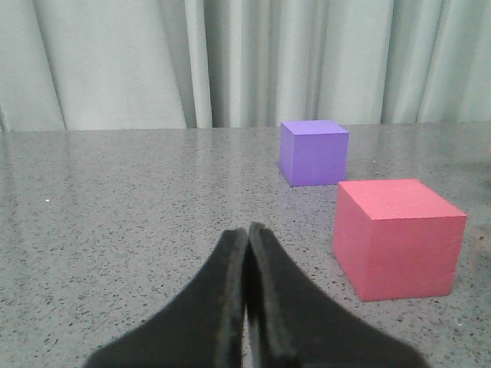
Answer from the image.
Along the camera's depth axis, the pink-red cube seen at (394, 238) relative to the purple cube seen at (314, 152) is closer.
In the frame, the pink-red cube seen at (394, 238) relative to the purple cube seen at (314, 152) is on the right.
The pink-red cube seen at (394, 238) is the target; the vertical direction the purple cube seen at (314, 152) needs to travel in the image is down.
